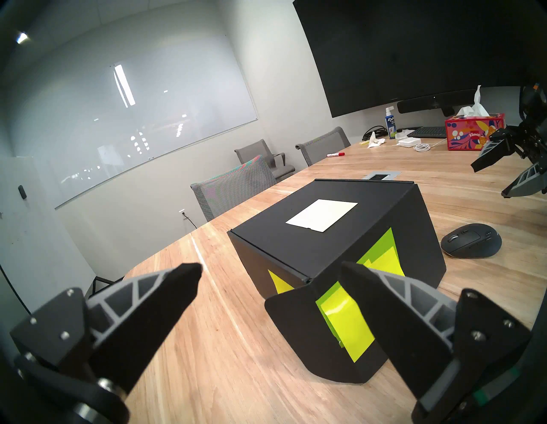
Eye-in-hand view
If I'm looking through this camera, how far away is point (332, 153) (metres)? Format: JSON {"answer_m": 1.4}
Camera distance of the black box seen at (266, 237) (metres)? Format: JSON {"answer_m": 0.3}
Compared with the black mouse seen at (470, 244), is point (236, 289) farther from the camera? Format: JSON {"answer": true}
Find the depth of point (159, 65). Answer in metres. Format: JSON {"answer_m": 2.1}
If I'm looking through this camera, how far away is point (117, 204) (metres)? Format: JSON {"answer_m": 2.2}
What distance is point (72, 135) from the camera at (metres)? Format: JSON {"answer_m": 1.8}
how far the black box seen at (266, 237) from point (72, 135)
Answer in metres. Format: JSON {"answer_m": 2.8}
